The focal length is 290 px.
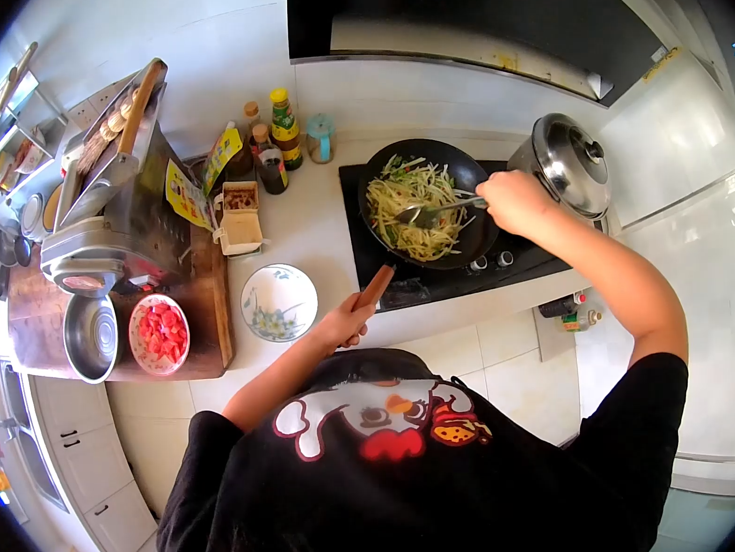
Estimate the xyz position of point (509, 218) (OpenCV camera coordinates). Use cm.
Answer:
(16.5, -6.6, 30.1)

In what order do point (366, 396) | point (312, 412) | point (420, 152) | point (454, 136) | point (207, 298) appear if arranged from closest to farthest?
point (312, 412), point (366, 396), point (207, 298), point (420, 152), point (454, 136)

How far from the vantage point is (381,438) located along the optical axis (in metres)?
0.20

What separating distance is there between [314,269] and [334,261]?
50mm

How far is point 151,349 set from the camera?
52.6cm

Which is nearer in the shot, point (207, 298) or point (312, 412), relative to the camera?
point (312, 412)

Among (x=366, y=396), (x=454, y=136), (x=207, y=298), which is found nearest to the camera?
(x=366, y=396)

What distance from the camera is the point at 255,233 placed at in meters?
0.65

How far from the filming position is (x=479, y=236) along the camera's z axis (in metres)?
0.63

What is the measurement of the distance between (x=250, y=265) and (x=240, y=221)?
0.363ft

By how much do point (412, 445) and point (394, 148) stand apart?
63.1 centimetres

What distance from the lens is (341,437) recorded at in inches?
8.07

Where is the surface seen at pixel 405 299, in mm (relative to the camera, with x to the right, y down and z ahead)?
(93, 58, 701)

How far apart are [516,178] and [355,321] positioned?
1.045 feet

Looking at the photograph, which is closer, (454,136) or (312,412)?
(312,412)

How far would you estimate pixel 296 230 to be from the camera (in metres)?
0.69

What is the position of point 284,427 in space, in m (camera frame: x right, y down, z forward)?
(-0.072, 0.131, 0.217)

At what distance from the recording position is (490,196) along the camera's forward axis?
322 millimetres

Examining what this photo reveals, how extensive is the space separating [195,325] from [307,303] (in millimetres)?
281

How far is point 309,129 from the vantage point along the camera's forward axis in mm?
640

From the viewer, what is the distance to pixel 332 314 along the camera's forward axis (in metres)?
0.45

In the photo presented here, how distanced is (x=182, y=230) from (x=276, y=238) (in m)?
0.24
